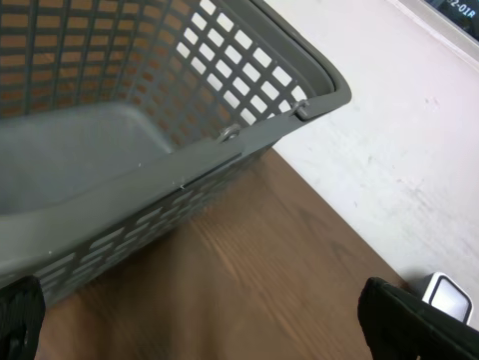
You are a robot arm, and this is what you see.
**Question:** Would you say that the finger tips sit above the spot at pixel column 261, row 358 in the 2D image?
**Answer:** Yes.

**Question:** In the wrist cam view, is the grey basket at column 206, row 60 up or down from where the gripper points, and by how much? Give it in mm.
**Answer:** Up: 24mm.

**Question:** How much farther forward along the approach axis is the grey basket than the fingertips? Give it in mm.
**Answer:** 402mm.

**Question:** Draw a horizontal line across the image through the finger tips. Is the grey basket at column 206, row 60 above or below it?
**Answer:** Above.

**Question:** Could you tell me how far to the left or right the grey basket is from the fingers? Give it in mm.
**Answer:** Right: 3mm.

